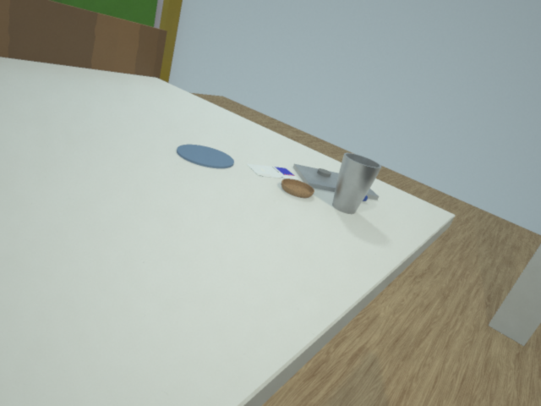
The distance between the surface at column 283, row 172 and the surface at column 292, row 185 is 0.064 m.
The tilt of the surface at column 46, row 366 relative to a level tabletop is 0 degrees.
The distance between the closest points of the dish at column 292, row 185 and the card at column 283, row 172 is 0.025 m.
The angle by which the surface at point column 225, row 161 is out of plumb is 89 degrees.
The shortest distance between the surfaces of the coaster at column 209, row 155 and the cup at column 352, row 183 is 0.180 m.
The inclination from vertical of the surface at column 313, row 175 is 89 degrees.
